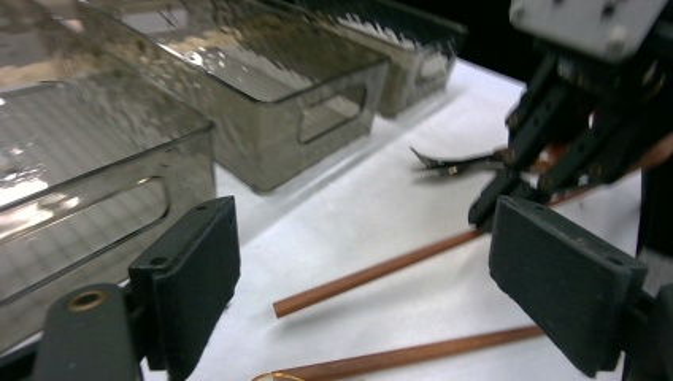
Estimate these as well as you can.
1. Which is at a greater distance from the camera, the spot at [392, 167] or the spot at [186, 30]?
the spot at [186, 30]
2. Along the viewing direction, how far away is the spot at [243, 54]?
42.8 cm
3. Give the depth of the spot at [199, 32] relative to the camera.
42.7 cm
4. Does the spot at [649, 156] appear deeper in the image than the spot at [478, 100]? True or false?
false
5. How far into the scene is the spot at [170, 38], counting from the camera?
40.4 cm
